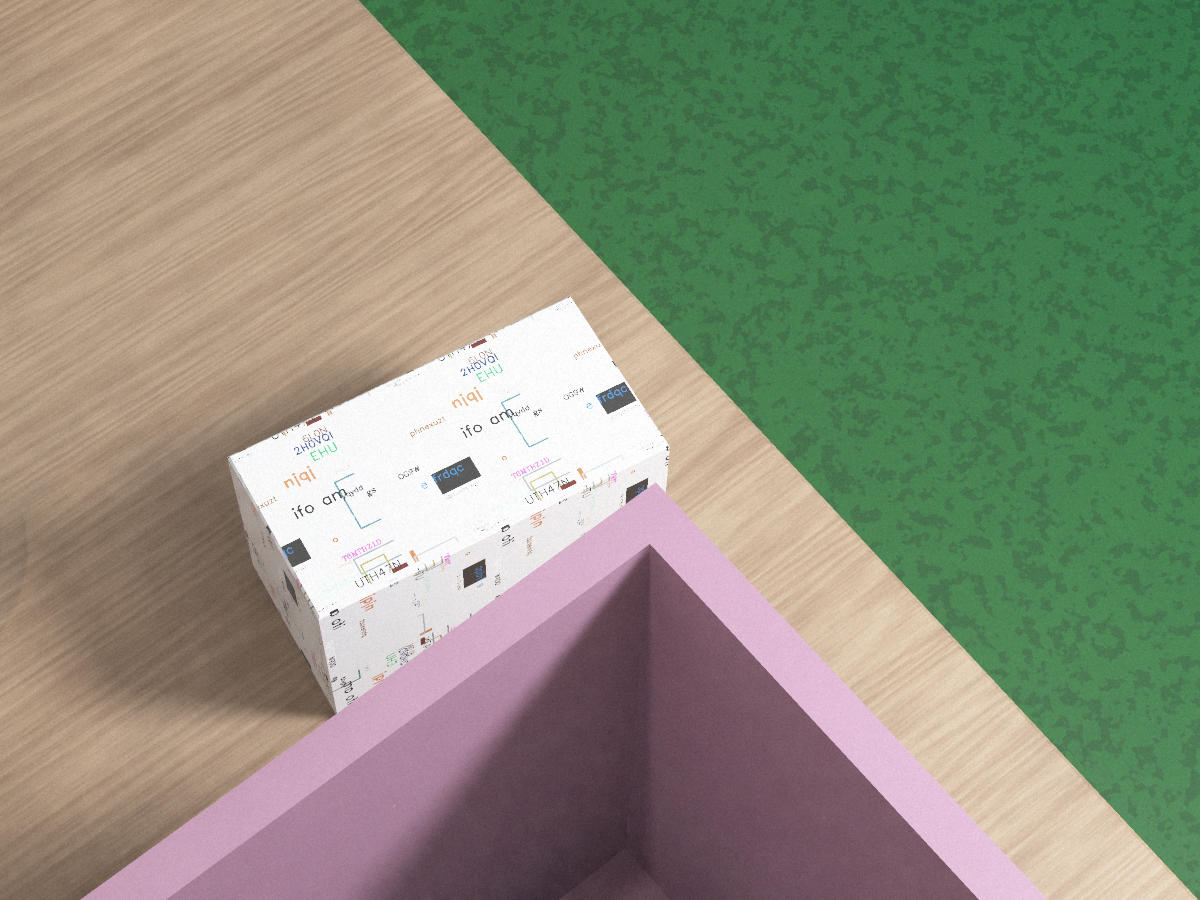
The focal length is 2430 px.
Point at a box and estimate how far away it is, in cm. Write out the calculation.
Location: (440, 492)
Opposite edges: (269, 593), (614, 365)
Size in pixels = sqrt((614 - 269)^2 + (593 - 365)^2) = 414 px
True size: about 13.7 cm
Distance from the camera = focal length * true size / size in pixels = 2430 * 13.7 / 414 = 80.4 cm
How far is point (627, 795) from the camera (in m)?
0.734
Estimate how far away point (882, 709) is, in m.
0.804
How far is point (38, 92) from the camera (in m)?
0.920
